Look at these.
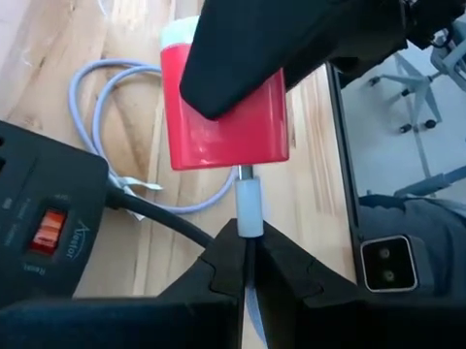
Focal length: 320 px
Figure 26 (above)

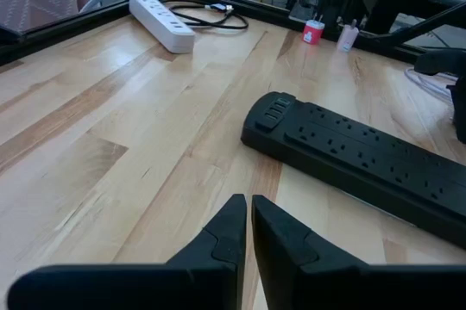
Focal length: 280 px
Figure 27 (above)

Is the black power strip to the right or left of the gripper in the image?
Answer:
Right.
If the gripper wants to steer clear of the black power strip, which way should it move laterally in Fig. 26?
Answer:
Right.
